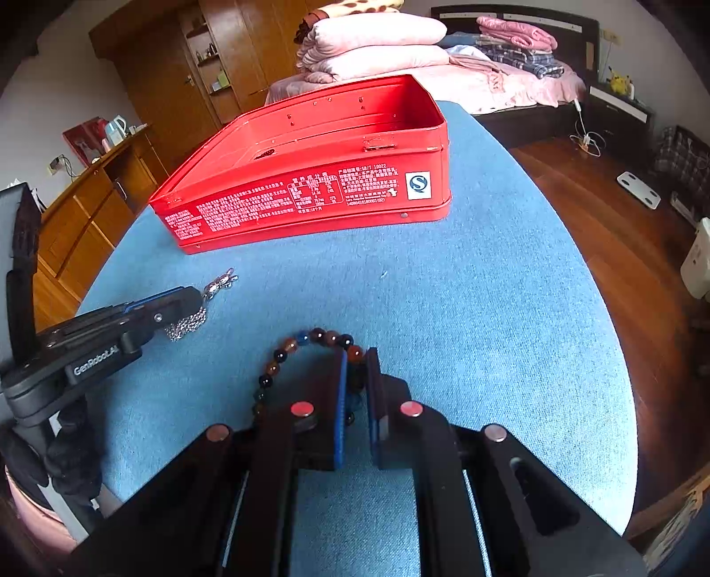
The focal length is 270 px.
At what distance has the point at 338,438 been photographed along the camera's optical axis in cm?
6.9

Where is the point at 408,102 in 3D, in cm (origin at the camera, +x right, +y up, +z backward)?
(6.7, 24.0, -28.4)

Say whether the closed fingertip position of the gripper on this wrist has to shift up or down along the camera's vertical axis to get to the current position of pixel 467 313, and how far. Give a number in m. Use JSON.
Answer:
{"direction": "up", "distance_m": 0.025}

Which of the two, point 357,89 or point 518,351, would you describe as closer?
point 518,351

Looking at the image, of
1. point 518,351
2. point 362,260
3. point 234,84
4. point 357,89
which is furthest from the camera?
point 234,84

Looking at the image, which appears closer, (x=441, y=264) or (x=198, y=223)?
(x=441, y=264)

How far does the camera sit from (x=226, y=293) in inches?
7.15

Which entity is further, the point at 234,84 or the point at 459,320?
the point at 234,84

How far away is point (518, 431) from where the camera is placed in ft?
0.301

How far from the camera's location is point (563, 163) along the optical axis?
1.045m

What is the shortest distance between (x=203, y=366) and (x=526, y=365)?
0.596ft

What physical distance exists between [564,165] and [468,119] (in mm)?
1295

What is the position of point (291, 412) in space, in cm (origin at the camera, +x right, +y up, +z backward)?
(-1.9, -3.6, -7.4)

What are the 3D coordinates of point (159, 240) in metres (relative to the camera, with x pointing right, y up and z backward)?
(-0.248, 0.064, -0.275)

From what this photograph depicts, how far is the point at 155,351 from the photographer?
16.5 centimetres

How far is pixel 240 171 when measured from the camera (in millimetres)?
157

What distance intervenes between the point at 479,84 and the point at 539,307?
1245 mm

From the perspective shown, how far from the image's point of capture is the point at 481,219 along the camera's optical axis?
0.172m

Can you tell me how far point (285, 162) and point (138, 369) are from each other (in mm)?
191

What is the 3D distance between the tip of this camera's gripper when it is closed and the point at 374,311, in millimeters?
32

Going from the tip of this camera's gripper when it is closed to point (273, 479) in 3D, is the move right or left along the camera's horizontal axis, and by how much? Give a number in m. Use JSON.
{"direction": "left", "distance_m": 0.020}

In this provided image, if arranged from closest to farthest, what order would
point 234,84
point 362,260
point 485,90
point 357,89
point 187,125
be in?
1. point 362,260
2. point 357,89
3. point 485,90
4. point 234,84
5. point 187,125

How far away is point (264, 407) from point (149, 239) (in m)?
0.315

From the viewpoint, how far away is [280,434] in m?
0.065

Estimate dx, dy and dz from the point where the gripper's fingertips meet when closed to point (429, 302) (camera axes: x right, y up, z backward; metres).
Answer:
(0.038, 0.031, -0.012)

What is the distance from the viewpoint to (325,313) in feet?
0.499

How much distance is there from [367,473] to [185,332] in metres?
0.153
